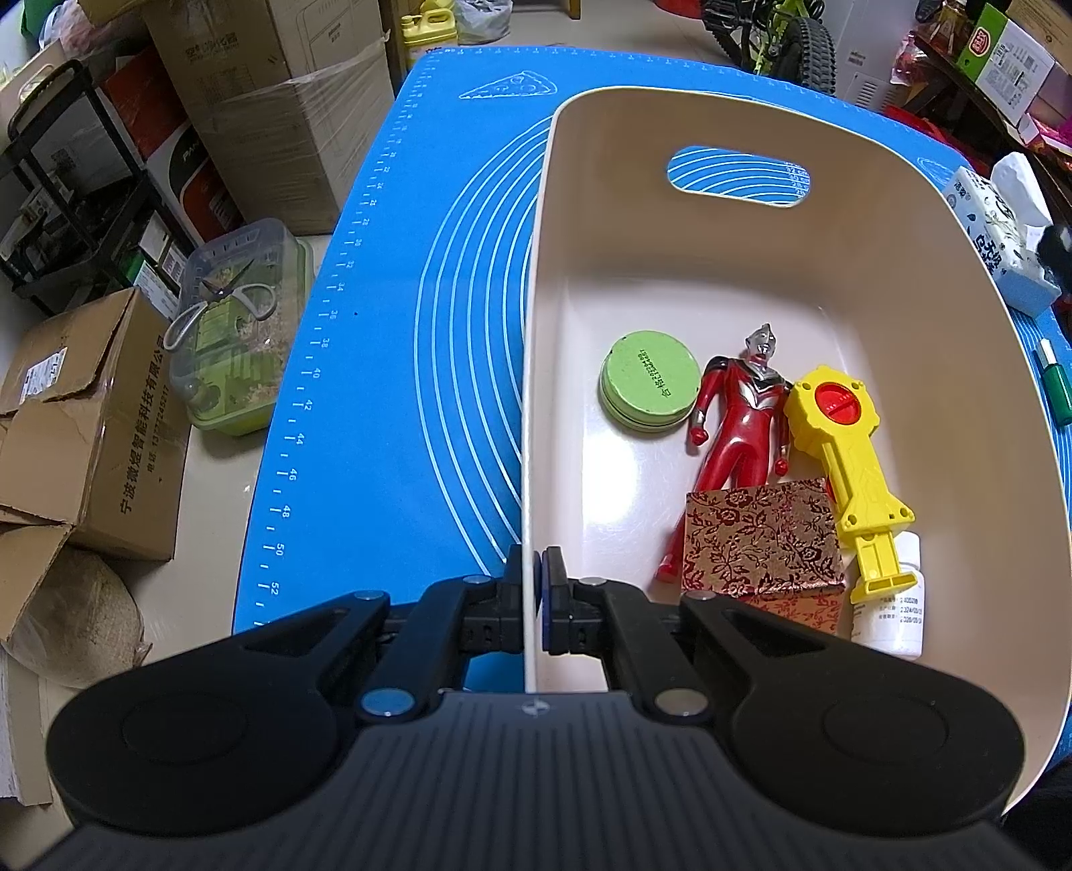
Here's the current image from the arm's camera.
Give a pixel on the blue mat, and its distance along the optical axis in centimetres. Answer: (403, 335), 26.5 centimeters
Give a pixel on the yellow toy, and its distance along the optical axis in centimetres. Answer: (845, 455), 19.2 centimeters
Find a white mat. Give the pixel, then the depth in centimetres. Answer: can't see any white mat
